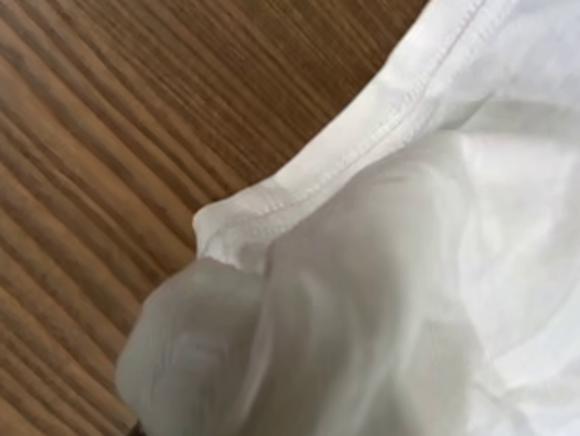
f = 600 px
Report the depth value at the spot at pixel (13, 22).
It's 13.6 cm away.
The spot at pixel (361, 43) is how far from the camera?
17.1 cm or so.
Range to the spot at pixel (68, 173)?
About 14.8 cm from the camera.
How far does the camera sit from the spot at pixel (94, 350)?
16.1 cm from the camera.
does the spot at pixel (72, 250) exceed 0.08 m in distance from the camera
Yes
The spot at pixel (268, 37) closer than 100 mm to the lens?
No
